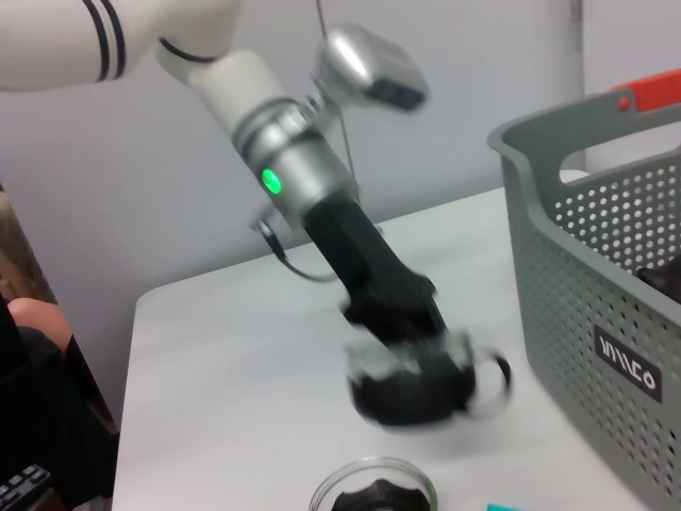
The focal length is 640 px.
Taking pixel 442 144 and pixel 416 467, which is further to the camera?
pixel 442 144

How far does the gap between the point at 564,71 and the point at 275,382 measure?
552mm

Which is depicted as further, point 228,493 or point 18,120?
point 18,120

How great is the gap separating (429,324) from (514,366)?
15.3cm

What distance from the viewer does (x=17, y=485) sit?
784 millimetres

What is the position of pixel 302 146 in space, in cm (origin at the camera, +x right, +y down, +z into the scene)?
(-3.1, -8.0, 45.6)

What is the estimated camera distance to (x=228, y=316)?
0.70 metres

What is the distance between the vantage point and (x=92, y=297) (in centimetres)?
84.4

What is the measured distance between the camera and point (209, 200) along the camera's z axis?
815 millimetres

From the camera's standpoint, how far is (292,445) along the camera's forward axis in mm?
501

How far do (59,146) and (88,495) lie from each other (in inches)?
18.13

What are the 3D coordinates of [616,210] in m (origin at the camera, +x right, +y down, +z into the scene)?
(0.216, -0.039, 0.521)

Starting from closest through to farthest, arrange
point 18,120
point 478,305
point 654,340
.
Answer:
point 654,340, point 478,305, point 18,120

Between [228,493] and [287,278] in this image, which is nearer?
[228,493]

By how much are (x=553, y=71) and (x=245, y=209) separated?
0.43 m

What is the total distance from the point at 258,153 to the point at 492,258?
322mm

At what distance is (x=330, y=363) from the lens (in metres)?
0.58

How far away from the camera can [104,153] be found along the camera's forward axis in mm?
767

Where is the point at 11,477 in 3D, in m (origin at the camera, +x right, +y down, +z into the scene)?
(-0.400, 0.260, 0.774)

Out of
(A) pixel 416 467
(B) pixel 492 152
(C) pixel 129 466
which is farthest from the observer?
(B) pixel 492 152

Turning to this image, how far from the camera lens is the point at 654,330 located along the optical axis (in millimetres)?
315

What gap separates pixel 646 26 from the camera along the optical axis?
28.97 inches

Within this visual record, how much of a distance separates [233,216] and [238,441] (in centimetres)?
37.4
